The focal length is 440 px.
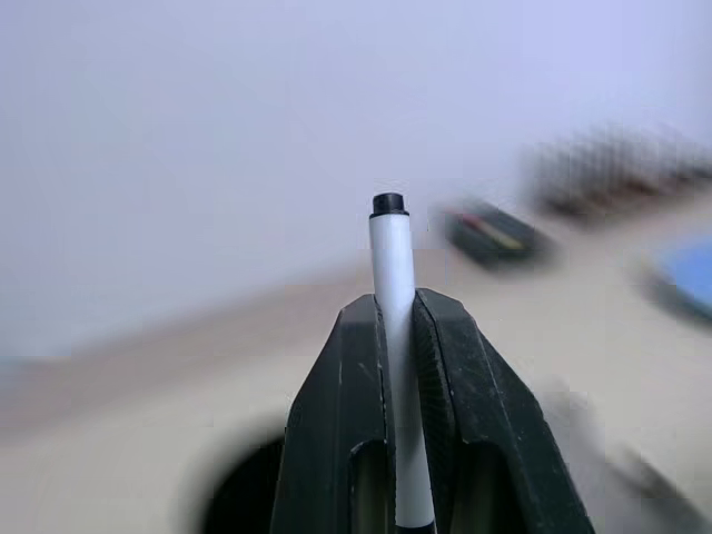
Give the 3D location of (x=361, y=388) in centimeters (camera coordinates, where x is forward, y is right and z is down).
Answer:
(6.5, 0.1, 1.8)

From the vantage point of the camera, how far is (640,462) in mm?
286

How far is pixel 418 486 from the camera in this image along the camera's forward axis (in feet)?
0.29

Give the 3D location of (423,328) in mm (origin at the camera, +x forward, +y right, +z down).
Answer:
(81, 12, 11)

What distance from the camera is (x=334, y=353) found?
7.4cm

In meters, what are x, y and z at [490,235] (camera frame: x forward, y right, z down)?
(0.619, 0.187, -0.047)

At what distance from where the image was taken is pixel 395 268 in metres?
0.10

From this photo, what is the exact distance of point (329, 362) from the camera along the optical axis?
0.07m

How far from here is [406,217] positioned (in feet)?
0.32

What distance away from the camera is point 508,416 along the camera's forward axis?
0.201 ft

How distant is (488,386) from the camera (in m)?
0.07

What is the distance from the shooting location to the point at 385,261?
96 mm
